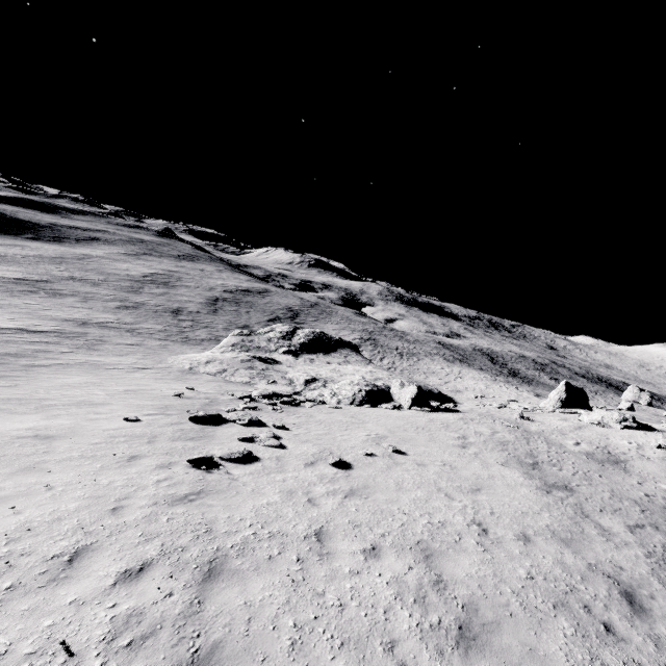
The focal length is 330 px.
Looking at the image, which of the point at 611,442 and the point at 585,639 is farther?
the point at 611,442

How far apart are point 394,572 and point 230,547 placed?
302 centimetres

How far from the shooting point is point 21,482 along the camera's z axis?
7316mm

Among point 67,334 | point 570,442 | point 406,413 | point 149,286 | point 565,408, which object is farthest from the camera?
point 149,286

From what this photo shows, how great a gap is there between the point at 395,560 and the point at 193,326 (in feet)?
167

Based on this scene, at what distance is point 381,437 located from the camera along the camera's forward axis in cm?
1454

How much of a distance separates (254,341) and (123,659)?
128ft

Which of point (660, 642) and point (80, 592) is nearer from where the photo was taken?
point (80, 592)

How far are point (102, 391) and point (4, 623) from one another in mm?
14563

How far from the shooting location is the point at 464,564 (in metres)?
6.61

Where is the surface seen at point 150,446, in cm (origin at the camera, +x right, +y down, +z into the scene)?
(-564, 352, 1028)

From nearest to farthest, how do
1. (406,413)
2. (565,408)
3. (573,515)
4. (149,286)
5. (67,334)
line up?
1. (573,515)
2. (406,413)
3. (565,408)
4. (67,334)
5. (149,286)

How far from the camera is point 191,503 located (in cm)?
736

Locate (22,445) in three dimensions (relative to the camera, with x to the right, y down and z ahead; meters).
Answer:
(-8.55, 3.11, 9.16)

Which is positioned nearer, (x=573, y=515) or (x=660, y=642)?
(x=660, y=642)

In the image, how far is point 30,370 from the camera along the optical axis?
714 inches

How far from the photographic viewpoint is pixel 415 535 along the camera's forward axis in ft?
24.1

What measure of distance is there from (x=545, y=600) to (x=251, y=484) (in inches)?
259

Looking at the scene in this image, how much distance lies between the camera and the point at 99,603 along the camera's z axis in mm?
4551

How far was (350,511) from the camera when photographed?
26.0 ft

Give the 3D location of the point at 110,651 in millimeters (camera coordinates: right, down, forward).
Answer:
(-2619, 3760, 3926)

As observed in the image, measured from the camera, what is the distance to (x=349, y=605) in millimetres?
5188

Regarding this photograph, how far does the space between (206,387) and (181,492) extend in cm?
1542
